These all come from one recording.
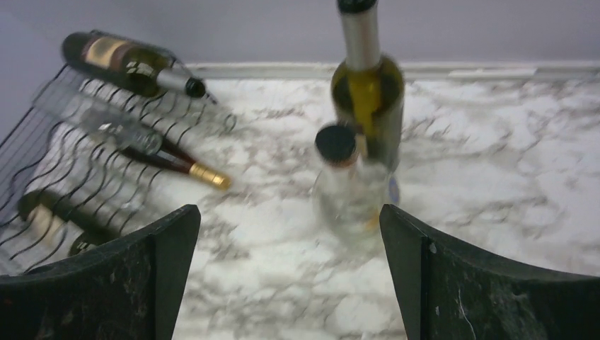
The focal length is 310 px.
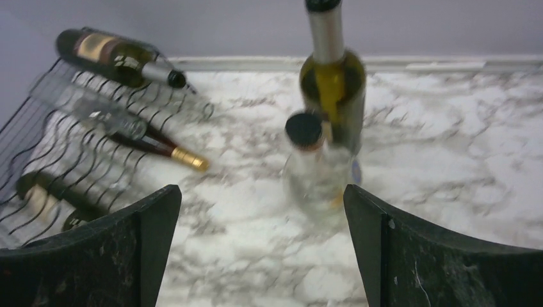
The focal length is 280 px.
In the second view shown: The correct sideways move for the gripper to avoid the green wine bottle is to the right.
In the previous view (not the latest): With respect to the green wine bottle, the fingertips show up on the right side of the frame.
